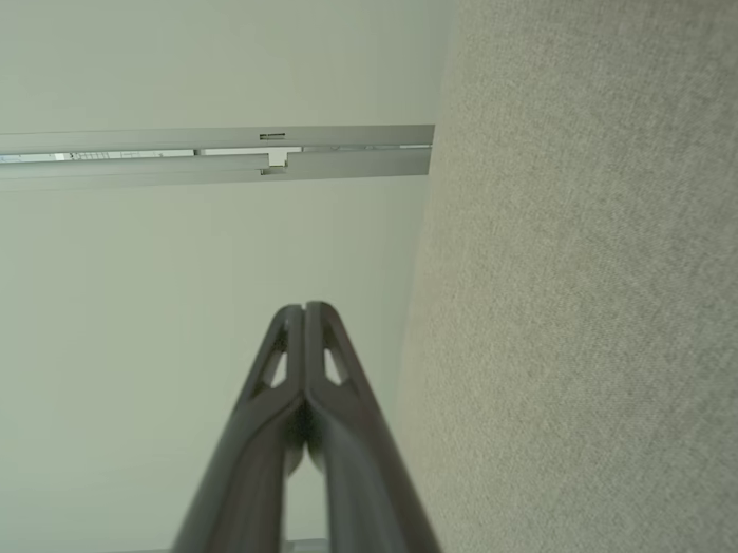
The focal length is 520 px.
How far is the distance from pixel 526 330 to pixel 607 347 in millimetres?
59

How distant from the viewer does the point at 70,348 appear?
31.74 inches

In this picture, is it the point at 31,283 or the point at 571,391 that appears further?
the point at 31,283

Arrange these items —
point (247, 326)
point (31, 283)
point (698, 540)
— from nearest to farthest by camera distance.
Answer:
point (698, 540)
point (31, 283)
point (247, 326)

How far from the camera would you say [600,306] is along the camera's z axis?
0.213 meters

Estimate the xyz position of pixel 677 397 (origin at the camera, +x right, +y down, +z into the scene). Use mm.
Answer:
(97, 39, 180)

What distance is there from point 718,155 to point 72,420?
3.323 ft

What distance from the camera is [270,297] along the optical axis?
84.0 cm

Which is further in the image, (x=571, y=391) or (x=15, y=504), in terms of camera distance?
(x=15, y=504)

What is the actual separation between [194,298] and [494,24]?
64.6 cm

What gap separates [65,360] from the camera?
2.678ft

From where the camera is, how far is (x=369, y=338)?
0.930 meters

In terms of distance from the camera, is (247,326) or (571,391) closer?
(571,391)

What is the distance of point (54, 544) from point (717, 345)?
4.393 feet

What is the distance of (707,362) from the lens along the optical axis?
0.551 feet

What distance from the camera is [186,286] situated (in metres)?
0.797

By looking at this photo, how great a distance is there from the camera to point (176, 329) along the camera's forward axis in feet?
2.743

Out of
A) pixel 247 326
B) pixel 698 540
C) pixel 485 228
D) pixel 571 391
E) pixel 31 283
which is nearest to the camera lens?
pixel 698 540

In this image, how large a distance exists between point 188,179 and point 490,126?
0.510 metres

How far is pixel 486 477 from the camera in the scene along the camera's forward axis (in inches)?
12.48

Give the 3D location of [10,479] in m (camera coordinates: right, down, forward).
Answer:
(-0.706, 0.406, 0.933)

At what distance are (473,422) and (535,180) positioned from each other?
154 mm

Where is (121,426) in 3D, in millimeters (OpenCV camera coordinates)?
(-461, 285, 924)
